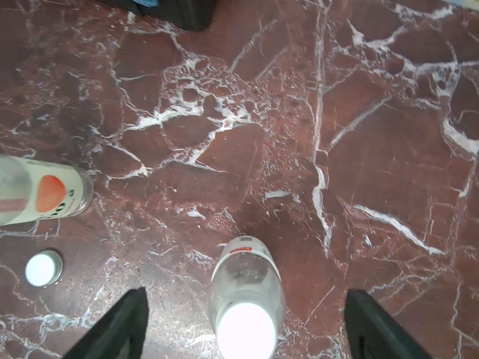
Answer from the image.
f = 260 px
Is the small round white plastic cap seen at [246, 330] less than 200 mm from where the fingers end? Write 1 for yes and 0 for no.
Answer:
1
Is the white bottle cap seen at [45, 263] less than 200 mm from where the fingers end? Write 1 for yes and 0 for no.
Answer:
0
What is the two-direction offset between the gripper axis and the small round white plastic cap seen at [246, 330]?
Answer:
1 mm right, 80 mm down
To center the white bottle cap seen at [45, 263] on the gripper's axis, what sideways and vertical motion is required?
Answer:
259 mm left, 185 mm down
